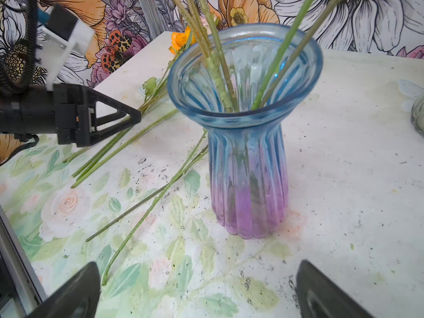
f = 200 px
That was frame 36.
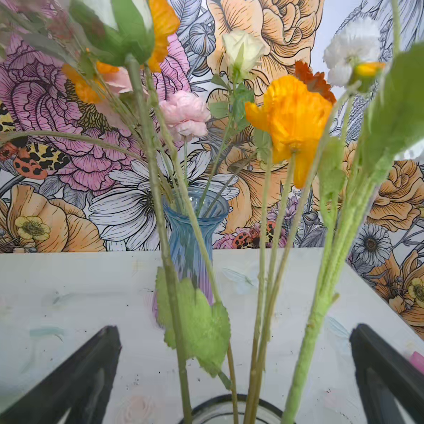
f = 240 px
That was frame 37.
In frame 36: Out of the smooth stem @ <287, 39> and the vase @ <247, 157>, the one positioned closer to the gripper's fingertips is the vase.
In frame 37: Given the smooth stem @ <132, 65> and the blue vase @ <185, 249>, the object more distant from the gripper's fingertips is the blue vase.
